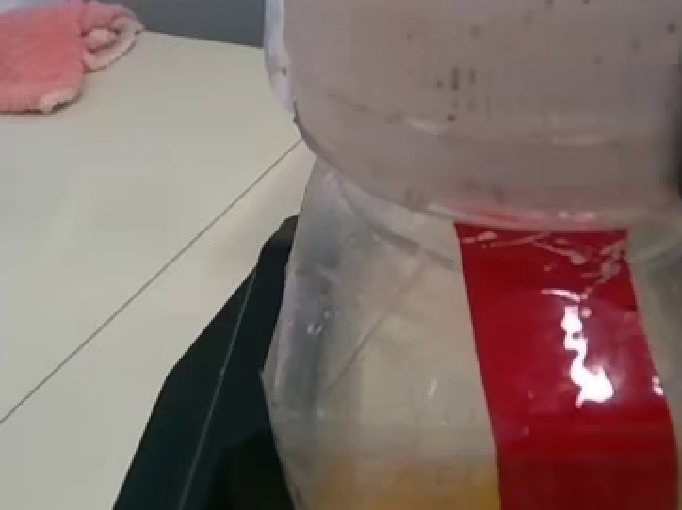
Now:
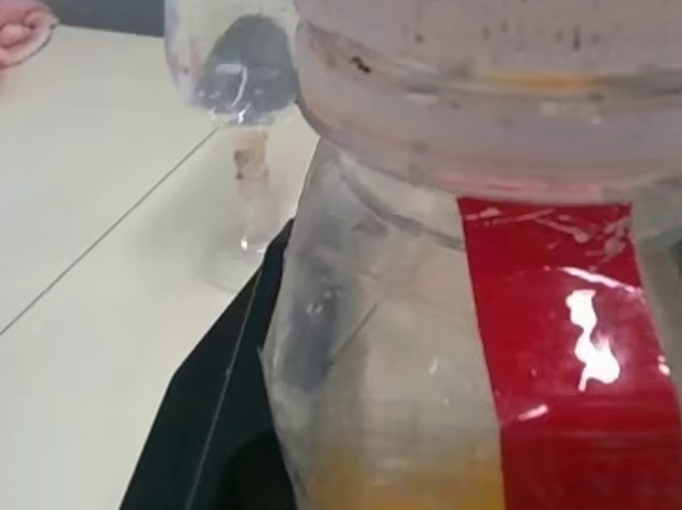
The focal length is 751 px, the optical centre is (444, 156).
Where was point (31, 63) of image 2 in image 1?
[115, 67]
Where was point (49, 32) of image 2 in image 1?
[134, 38]
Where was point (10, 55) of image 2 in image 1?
[96, 59]
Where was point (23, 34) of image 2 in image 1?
[109, 39]
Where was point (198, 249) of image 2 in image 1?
hidden
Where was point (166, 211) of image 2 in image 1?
[247, 224]
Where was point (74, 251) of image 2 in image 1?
[154, 261]
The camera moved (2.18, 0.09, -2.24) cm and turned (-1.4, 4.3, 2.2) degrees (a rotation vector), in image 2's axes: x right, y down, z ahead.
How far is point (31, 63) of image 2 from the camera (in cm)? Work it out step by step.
Match in image 1: (115, 67)
Lens distortion: too large to triangulate
Estimated depth ≈ 65.1 cm
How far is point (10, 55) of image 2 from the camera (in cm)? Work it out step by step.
Match in image 1: (96, 59)
Lens distortion: too large to triangulate
Estimated depth ≈ 64.2 cm
